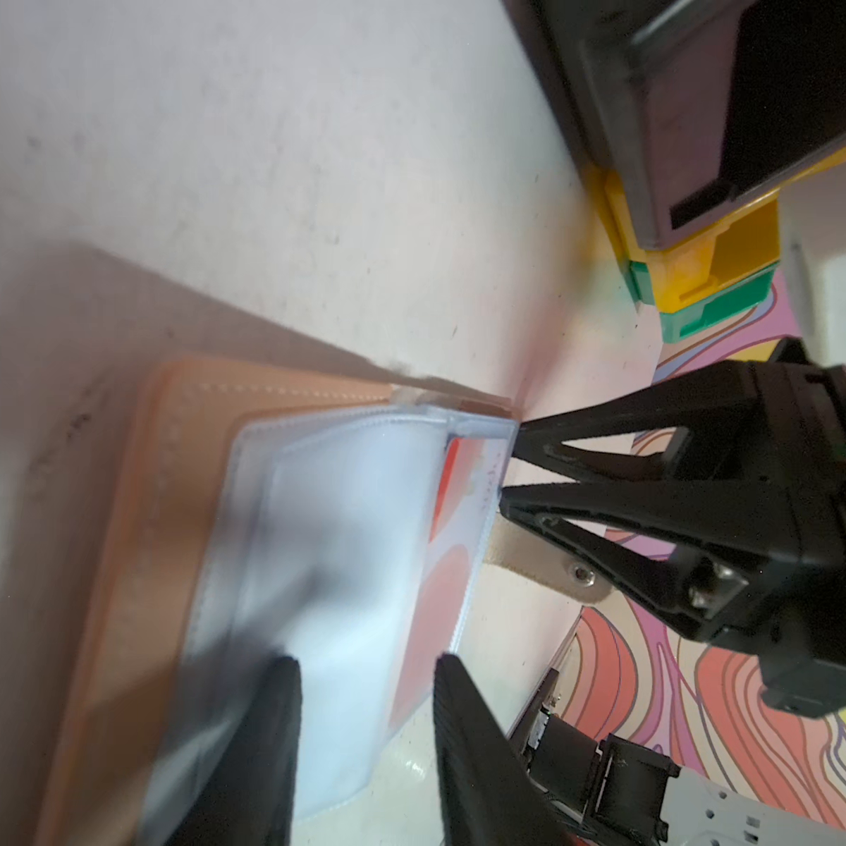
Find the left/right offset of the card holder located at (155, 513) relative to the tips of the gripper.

2.7 cm to the left

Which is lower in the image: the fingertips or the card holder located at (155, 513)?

the fingertips

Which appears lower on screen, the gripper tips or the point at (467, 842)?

the point at (467, 842)

